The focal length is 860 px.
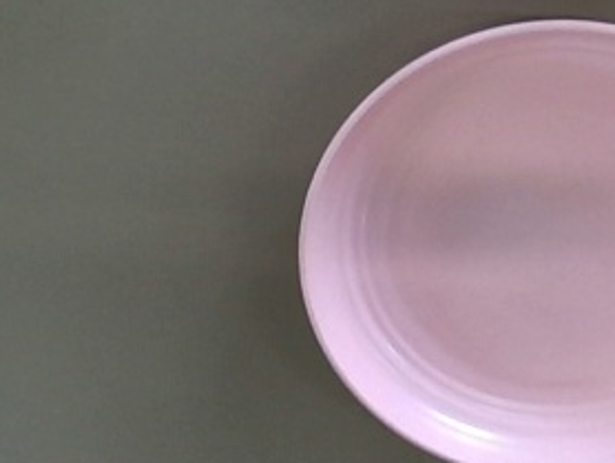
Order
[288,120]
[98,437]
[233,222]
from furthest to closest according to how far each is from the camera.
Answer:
[98,437] → [233,222] → [288,120]

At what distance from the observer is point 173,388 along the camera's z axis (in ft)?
1.36

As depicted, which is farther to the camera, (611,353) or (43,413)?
(43,413)

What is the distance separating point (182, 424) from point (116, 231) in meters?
0.10

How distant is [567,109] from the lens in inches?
12.11

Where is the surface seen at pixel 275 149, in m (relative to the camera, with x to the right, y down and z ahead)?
(-0.012, -0.033, 0.350)

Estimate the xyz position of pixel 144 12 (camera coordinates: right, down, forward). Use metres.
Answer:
(-0.060, -0.083, 0.335)

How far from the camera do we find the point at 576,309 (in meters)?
0.35

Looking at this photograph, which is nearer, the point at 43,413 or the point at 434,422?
the point at 434,422

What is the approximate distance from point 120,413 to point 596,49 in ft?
0.91

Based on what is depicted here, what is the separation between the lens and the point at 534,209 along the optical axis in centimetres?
33.3

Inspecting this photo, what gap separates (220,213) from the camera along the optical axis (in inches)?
14.49

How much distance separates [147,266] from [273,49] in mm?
115

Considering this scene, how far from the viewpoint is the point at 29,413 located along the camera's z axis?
43.9 cm

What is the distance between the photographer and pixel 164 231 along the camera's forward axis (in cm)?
37.8

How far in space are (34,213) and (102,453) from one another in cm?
12.7

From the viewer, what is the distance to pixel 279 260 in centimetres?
37.2

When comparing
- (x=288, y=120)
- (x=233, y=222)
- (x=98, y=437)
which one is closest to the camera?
(x=288, y=120)

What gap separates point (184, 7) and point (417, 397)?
18.4cm

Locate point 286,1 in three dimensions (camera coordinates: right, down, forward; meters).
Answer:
(-0.007, -0.086, 0.321)

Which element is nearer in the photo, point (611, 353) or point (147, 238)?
point (611, 353)

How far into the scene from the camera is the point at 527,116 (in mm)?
313

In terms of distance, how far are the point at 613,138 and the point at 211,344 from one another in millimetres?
199
